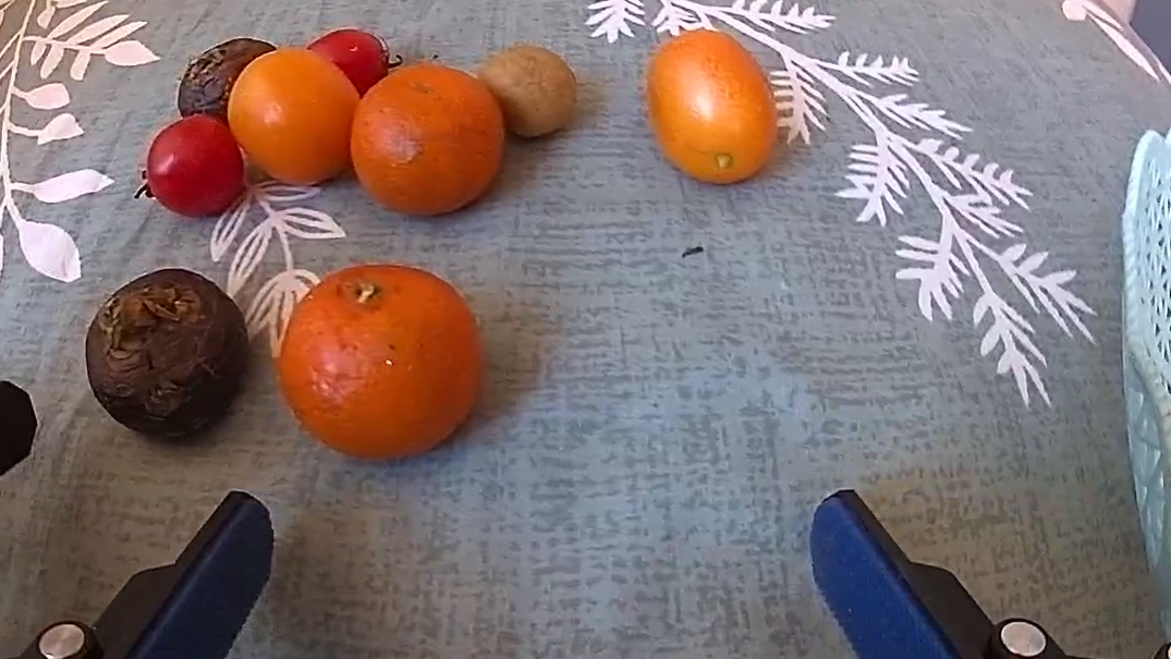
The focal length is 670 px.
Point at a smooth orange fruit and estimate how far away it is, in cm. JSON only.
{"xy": [380, 348], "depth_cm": 11.4}
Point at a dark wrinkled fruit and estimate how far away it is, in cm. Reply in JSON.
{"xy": [169, 348], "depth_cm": 13.0}
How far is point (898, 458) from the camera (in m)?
0.125
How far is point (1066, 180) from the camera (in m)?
0.172
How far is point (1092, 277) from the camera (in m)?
0.149
